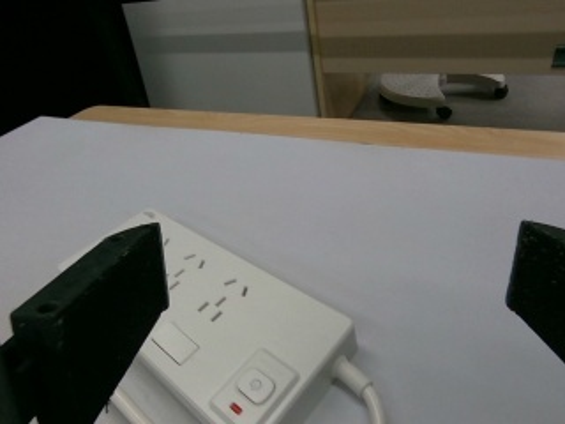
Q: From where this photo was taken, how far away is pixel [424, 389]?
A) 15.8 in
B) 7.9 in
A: B)
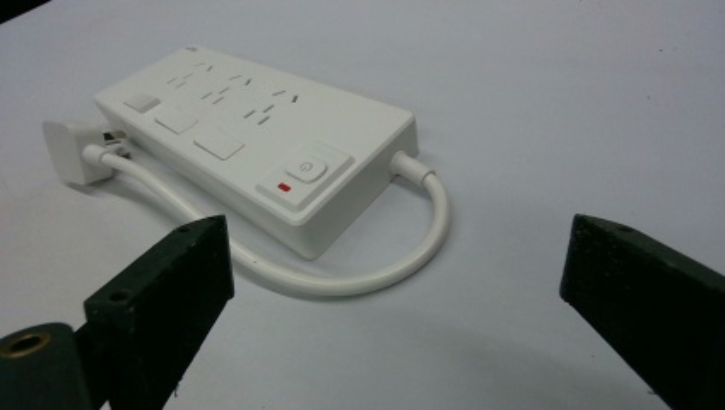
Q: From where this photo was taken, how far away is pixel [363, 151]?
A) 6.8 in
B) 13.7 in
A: A)
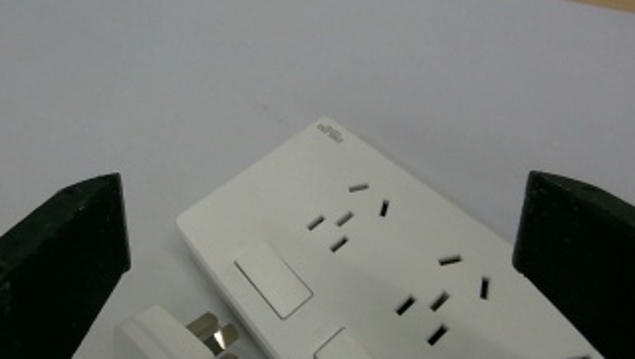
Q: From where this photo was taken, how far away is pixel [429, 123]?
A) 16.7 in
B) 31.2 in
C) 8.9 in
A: C)
